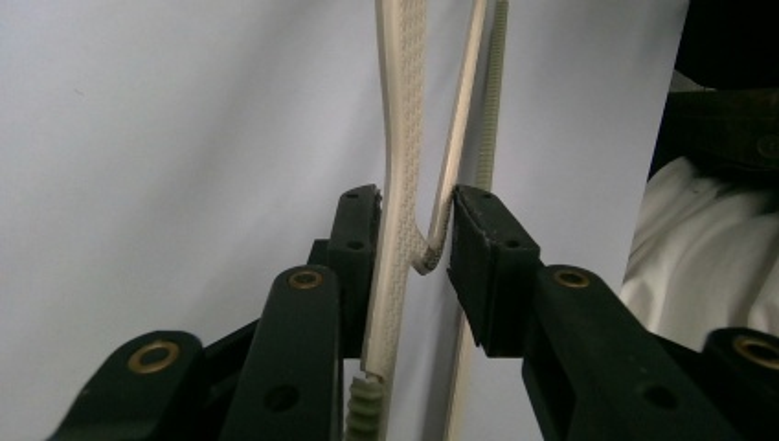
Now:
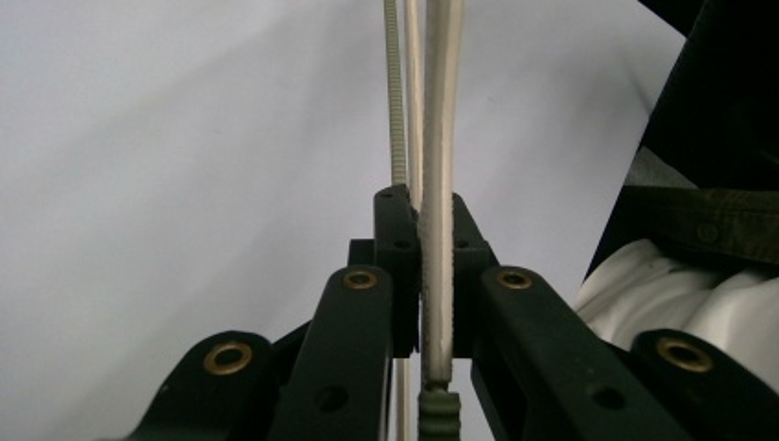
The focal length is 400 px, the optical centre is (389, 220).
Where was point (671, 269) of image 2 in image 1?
[718, 192]
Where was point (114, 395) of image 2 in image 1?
out of view
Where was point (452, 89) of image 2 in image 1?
moved
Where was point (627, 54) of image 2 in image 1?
out of view
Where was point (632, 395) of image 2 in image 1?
on the gripper
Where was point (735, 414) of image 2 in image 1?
on the gripper
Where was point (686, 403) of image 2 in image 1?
on the gripper
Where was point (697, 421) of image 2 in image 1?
on the gripper
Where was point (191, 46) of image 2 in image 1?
out of view
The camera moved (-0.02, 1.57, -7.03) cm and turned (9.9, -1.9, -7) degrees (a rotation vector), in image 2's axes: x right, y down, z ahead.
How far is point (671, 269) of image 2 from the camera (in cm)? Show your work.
Match in image 1: (718, 192)
Lens distortion: small
Corrected for the turn = (718, 192) rotated by (-9.9, 1.9, 7) degrees = (742, 304)
Parallax in x = 742 - 671 = 71 px
Pixels from centre = 742 - 389 = 353 px
Depth = (focal length * move right - pixels from centre * move ahead) / parallax = (400 * (-0.02) - 353 * (-7.03)) / 71 = (-8 - (-2481.59)) / 71 = 2473.59 / 71 = 34.8 cm
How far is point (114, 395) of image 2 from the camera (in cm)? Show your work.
Match in image 1: out of view, so can't triangulate
Depth ≈ 15.1 cm
